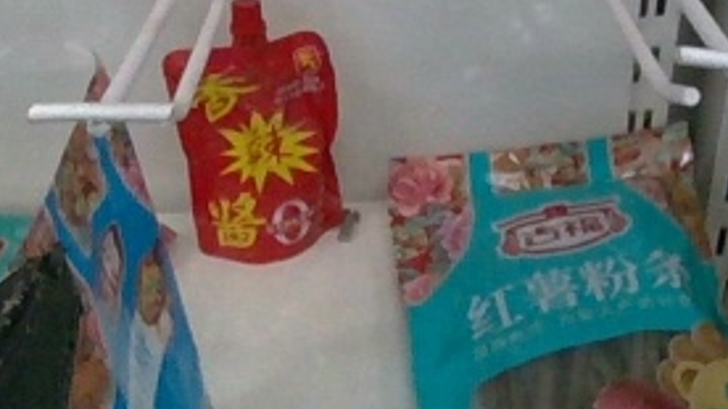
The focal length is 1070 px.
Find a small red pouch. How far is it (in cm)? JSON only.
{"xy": [257, 133], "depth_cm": 63.3}
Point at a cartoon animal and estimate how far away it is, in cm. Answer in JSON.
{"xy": [708, 370], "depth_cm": 52.5}
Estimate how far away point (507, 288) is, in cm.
59.3
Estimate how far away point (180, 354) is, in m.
0.478
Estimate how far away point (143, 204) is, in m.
0.455
